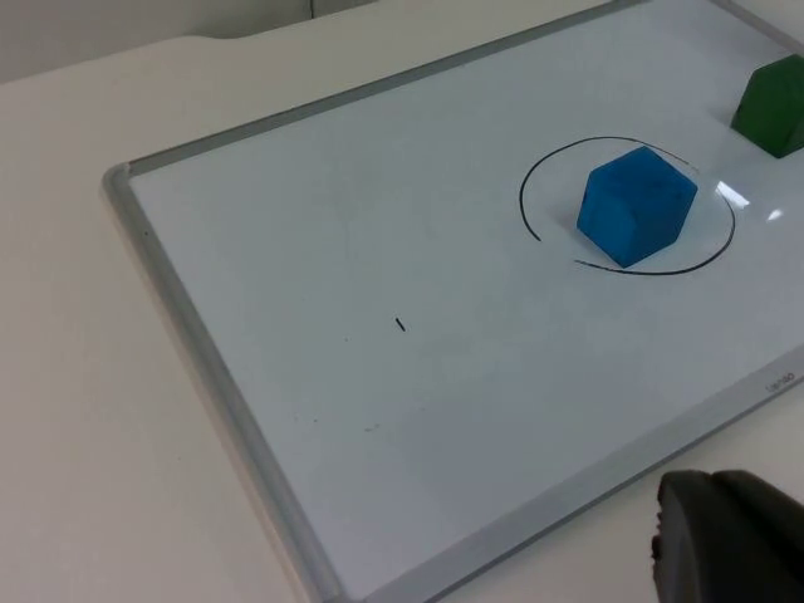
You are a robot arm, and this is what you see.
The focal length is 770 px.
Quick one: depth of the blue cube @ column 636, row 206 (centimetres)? 47.6
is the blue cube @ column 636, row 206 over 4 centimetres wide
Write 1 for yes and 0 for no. 1
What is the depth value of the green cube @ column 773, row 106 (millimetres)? 567
